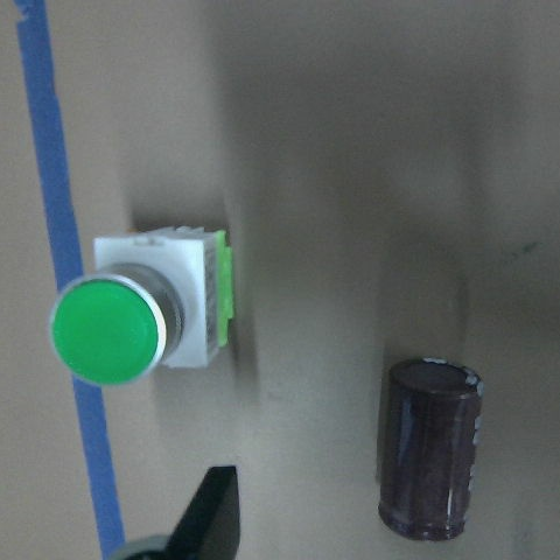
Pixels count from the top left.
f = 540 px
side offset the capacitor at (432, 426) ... Right: 1.1 cm
